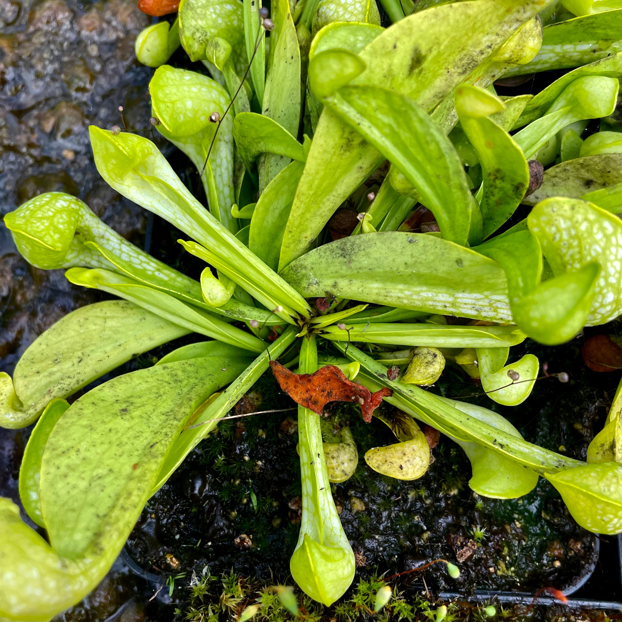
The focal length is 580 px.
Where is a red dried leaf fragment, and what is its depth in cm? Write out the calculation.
Position in the image: (327, 389)
Edges: (275, 377), (392, 394)
Size in the image = sqrt((392 - 275)^2 + (394 - 377)^2) = 118 px
Actual size ≈ 3.1 cm
Distance from the camera = focal length * actual size / size in the image = 580 * 3.1 / 118 = 15.2 cm
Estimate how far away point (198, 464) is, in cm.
18.0
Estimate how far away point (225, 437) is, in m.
0.18
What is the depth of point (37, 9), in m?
0.18
